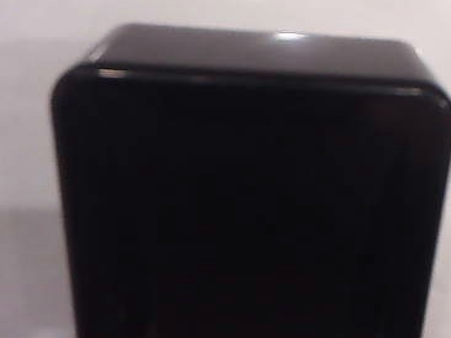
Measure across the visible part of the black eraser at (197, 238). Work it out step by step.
Real size ~ 4.8 cm
Edge pixels: (66, 238), (438, 238)
Size in pixels = 438 - 66 = 372 px
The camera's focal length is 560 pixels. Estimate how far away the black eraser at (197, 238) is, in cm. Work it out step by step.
Distance = focal length * real size / size in pixels = 560 * 4.8 / 372 = 7.2 cm
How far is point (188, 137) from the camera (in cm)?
6.9
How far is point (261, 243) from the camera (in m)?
0.075
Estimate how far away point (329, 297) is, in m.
0.077
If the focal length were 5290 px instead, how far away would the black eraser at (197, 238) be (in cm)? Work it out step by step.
Distance = focal length * real size / size in pixels = 5290 * 4.8 / 372 = 68.3 cm
